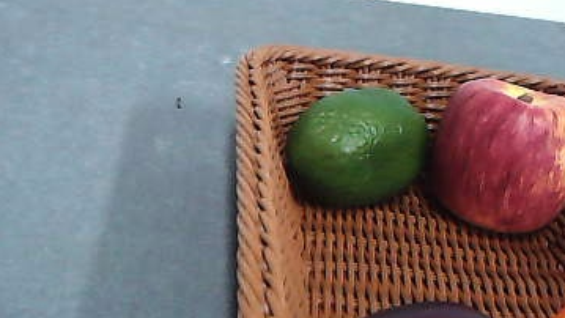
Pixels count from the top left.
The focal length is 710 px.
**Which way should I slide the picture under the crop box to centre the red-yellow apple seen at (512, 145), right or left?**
left

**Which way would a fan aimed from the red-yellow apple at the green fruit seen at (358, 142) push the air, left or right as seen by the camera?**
left

